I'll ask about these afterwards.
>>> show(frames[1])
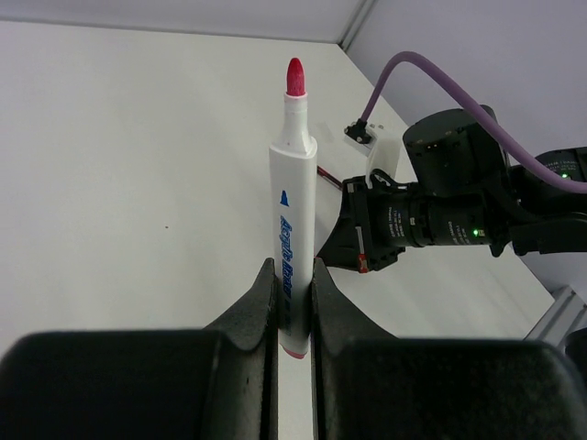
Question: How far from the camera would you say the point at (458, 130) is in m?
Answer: 0.268 m.

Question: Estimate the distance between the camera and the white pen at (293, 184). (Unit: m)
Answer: 0.091 m.

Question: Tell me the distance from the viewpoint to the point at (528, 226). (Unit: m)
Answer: 0.274 m.

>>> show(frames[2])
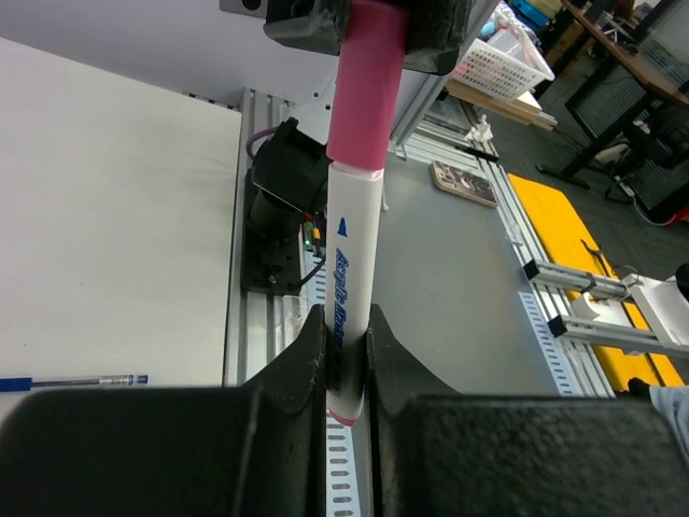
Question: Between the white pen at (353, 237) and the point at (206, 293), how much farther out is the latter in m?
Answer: 0.355 m.

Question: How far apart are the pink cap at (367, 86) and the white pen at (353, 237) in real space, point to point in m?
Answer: 0.034 m.

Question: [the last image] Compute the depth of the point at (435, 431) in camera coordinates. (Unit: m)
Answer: 0.036 m.

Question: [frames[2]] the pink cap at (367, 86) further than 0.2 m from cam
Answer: No.

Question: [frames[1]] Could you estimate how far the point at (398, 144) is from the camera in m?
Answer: 0.379 m.

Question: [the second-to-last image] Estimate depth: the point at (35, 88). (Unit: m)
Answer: 0.426 m.

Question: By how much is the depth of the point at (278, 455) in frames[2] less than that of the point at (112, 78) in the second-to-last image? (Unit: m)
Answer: 0.438 m.

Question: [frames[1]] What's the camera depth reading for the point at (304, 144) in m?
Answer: 0.086 m.

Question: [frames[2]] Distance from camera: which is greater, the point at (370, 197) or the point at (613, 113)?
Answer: The point at (613, 113).

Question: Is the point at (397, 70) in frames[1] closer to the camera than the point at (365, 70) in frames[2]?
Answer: No.

